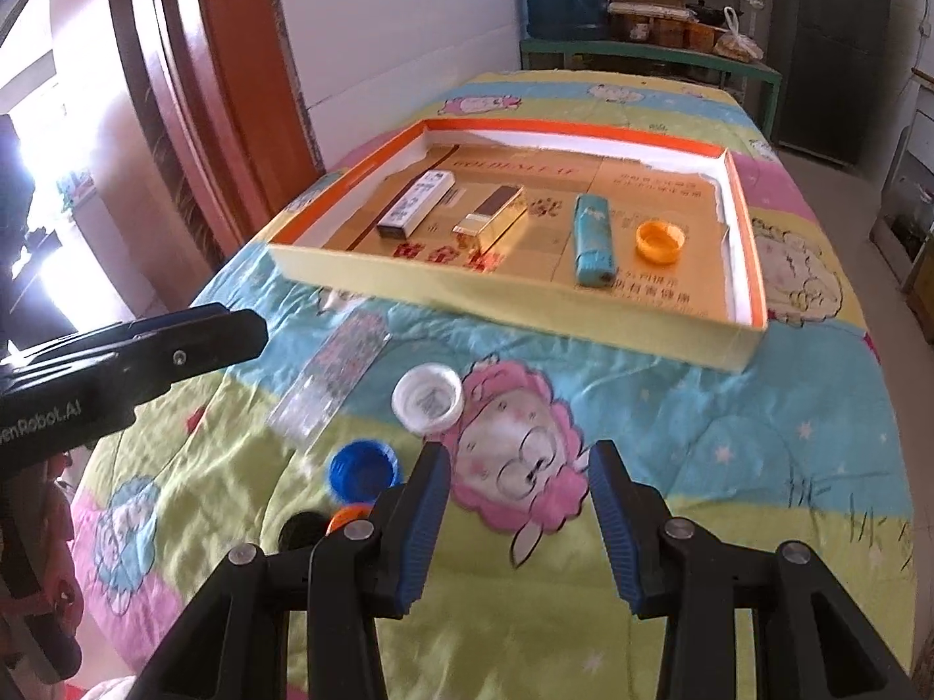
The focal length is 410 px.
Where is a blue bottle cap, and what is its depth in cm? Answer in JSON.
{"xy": [364, 467], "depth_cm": 15.6}
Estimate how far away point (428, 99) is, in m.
0.563
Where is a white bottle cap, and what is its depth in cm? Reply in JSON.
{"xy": [428, 399], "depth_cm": 17.8}
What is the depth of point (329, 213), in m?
0.276
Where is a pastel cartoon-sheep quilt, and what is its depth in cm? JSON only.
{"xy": [757, 454], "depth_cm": 15.4}
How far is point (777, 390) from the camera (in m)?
0.173
